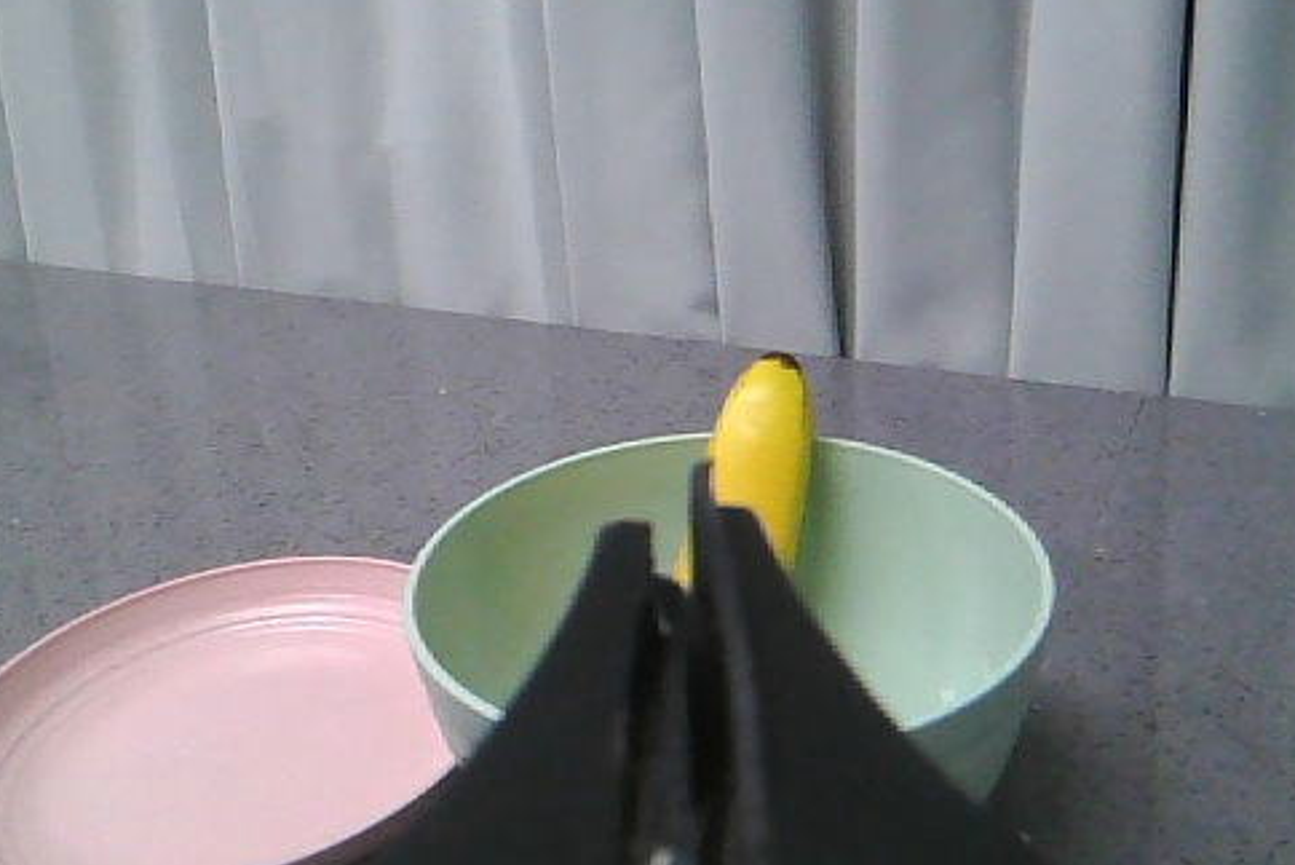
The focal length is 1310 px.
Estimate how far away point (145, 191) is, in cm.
111.5
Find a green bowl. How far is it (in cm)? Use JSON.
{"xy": [924, 579], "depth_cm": 46.9}
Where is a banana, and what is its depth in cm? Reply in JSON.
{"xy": [763, 432], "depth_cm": 47.2}
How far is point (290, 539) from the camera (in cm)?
65.8
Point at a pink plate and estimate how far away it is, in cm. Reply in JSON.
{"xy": [204, 743], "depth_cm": 49.3}
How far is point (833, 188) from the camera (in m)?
0.844
